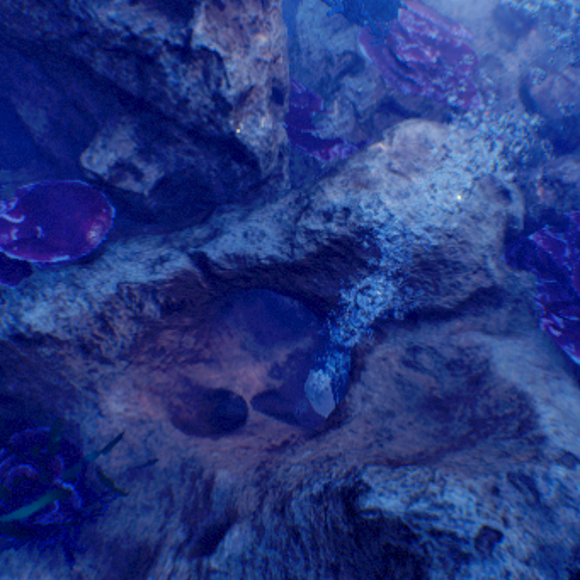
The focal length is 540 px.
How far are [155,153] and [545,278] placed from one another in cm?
382

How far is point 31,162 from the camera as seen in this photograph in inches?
226

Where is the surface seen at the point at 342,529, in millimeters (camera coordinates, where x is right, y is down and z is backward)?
(341, 1493, -3495)

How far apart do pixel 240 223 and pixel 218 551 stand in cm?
250

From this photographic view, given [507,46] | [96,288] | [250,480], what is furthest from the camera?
[507,46]

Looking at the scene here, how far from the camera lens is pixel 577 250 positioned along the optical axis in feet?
15.9

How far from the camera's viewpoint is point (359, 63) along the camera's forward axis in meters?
5.92

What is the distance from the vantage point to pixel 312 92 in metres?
5.86

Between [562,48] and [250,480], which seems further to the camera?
[562,48]

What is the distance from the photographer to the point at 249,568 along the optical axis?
12.3 feet

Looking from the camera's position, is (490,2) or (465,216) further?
(490,2)

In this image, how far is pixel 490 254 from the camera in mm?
4650

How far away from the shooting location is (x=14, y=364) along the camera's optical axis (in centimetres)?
456

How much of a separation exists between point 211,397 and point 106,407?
40.6 inches

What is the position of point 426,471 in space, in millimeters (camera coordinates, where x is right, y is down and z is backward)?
(873, 1146, -3488)

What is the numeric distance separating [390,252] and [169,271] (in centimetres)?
186

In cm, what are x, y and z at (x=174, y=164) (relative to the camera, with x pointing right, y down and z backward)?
(-104, -115, -494)

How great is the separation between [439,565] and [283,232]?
8.55 feet

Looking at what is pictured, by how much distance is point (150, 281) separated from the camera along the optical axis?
4.66 metres

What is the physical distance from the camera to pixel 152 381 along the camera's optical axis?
5078 millimetres

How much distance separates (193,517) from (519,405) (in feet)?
8.63

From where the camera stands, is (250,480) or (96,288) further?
(96,288)

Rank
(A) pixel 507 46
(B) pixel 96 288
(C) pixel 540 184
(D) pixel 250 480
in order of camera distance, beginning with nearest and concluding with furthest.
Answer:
(D) pixel 250 480
(B) pixel 96 288
(C) pixel 540 184
(A) pixel 507 46
